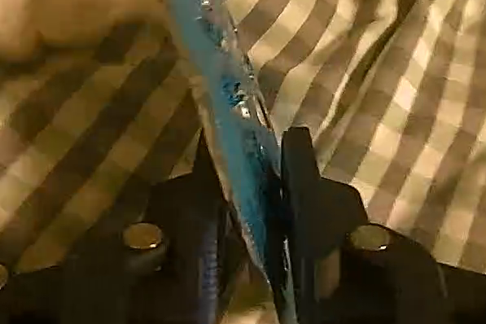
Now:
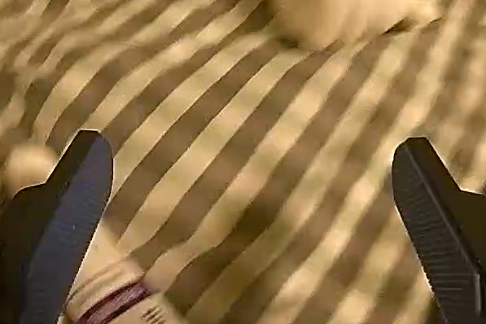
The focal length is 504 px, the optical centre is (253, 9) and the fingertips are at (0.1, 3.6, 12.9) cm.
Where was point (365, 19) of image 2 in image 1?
[36, 26]
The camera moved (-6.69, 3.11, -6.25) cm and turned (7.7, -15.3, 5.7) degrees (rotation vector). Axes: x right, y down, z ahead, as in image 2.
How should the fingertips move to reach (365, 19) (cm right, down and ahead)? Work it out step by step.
Same point in image 1: (36, 26)
Lens distortion: noticeable, but triangulation still works here
Corrected for the turn = (36, 26) rotated by (-7.7, 15.3, -5.7) degrees = (186, 105)
Shift in x = 186 - 365 = -179 px
Pixels from centre = 186 - 253 = -67 px
Depth = (focal length * move right - pixels from centre * move ahead) / shift = (504 * (-6.69) - (-67) * (-6.25)) / (-179) = (-3371.76 - 418.75) / (-179) = -3790.51 / (-179) = 21.2 cm
Right of the camera = (x - centre x) * depth / focal length = (365 - 253) * 21.2 / 504 = 4.7 cm
Down from the camera = (y - centre y) * depth / focal length = (19 - 9) * 21.2 / 504 = 0.4 cm
From the fingertips = (right, down, depth) - fingertips = (4.7, 0.4, 21.2) - (0.1, 3.6, 12.9) = (4.6, -3.2, 8.3) cm
Between the fingers? no
